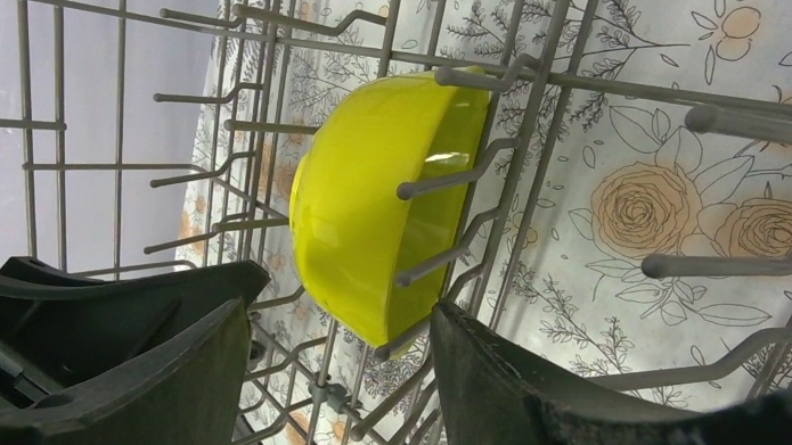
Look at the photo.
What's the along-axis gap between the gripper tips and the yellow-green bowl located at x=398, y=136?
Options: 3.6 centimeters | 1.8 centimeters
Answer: 3.6 centimeters
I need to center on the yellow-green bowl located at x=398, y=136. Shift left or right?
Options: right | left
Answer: right
